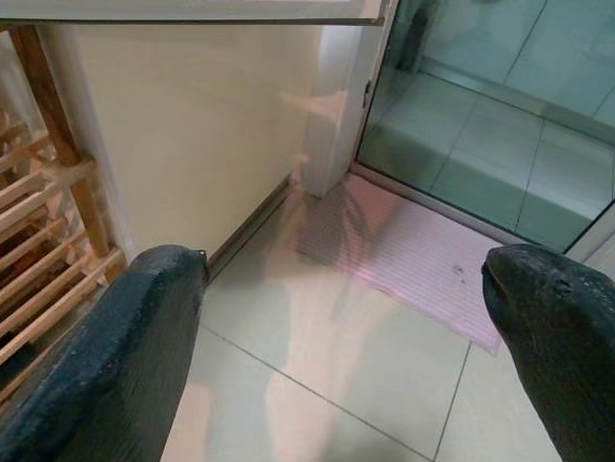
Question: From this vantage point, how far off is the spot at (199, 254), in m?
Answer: Somewhere near 0.098 m.

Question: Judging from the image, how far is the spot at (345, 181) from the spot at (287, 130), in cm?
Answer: About 28.6 cm, straight-line.

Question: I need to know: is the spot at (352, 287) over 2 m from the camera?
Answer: No

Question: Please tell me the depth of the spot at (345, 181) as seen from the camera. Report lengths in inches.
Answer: I'd estimate 46.3 in.

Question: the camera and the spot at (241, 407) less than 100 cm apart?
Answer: Yes

